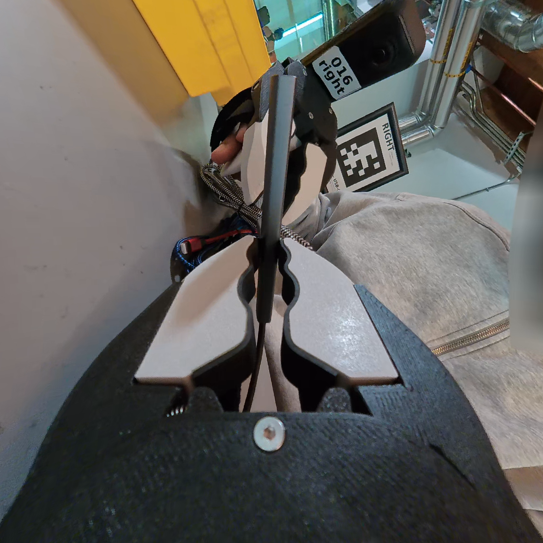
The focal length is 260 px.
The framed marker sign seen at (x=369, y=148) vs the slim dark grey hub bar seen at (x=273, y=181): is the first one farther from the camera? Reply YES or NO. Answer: YES.
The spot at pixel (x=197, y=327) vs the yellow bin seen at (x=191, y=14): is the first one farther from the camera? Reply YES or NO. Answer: NO.
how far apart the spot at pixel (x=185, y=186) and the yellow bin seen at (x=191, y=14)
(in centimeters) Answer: Best guess: 17.4 centimeters.
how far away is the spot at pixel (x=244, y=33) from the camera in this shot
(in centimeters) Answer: Somewhere near 24.7 centimeters.
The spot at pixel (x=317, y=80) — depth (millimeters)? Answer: About 224 millimeters.
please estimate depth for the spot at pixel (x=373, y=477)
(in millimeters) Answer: About 46 millimeters from the camera.
